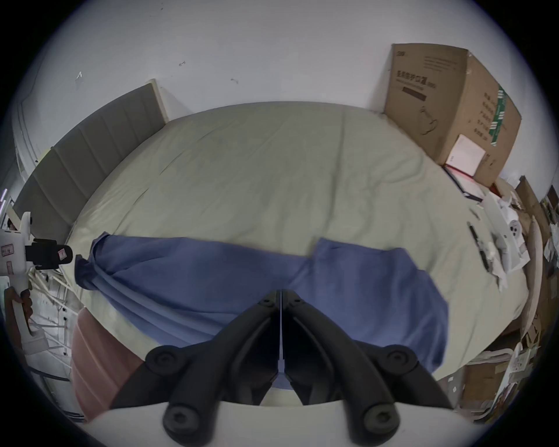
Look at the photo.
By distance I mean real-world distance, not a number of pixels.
How much distance lies between the spot at (x=251, y=119) and the spot at (x=184, y=265), point to point?
62.2 centimeters
Estimate how far the spot at (x=315, y=189) lies from the spot at (x=413, y=146) in the physical scene.
53.6 centimeters
The spot at (x=168, y=229) is how far from the camera?
27.0 centimeters
Does the gap between the lens and the spot at (x=315, y=189) exceed 20 centimeters? Answer yes or no.
Yes
What's the 3D distance the spot at (x=168, y=229) to the spot at (x=230, y=242)?
14.0 centimeters
I want to know how far the spot at (x=251, y=119) is from the camera.
59.3 centimeters
